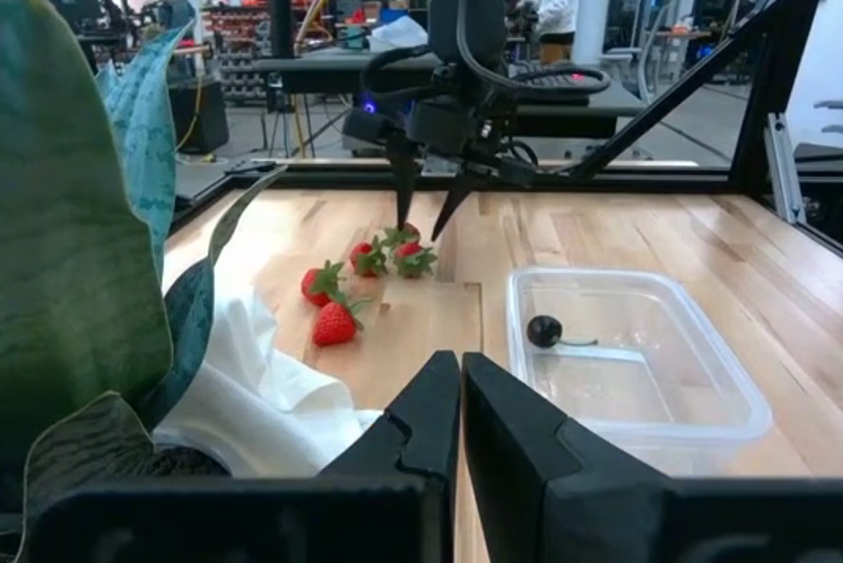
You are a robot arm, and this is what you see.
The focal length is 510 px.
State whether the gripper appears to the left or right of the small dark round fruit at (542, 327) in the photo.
left
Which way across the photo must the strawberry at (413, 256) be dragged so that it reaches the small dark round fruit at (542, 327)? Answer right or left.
right
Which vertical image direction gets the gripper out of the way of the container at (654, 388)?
up
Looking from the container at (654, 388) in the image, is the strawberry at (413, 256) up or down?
up
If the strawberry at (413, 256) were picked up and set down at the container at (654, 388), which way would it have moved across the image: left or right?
right
